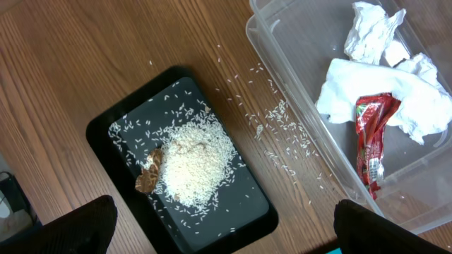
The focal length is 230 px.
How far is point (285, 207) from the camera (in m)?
0.355
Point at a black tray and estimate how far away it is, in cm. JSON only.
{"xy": [250, 216], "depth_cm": 36.0}
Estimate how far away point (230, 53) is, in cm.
34.5
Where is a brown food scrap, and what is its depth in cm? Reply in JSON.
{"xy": [148, 178], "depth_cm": 34.8}
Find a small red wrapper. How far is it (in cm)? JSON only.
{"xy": [377, 106], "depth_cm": 29.5}
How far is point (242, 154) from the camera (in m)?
0.354
